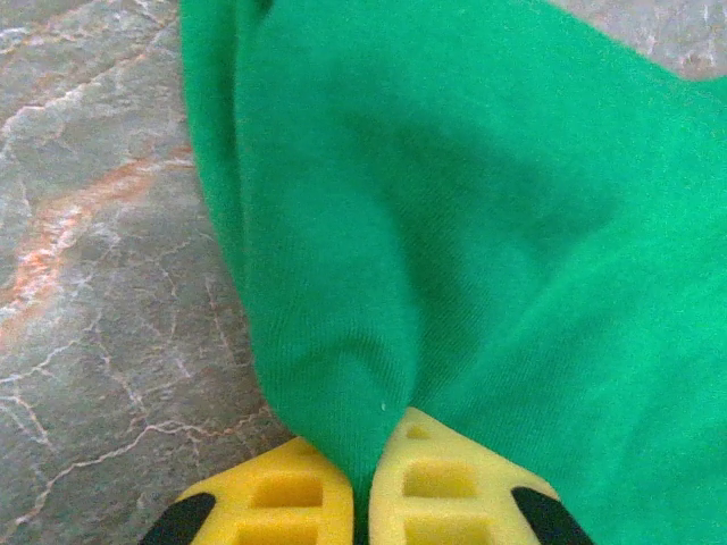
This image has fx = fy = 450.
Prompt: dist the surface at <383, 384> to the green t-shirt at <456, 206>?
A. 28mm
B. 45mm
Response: B.

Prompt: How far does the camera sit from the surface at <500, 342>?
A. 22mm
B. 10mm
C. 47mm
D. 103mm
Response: D.

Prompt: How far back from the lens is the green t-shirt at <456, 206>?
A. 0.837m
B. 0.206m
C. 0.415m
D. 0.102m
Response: D.

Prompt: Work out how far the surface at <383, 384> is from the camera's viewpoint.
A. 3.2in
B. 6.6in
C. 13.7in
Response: A.

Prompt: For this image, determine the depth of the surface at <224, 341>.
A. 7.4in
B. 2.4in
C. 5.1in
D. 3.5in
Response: D.

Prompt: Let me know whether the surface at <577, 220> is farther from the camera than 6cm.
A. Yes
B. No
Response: A.

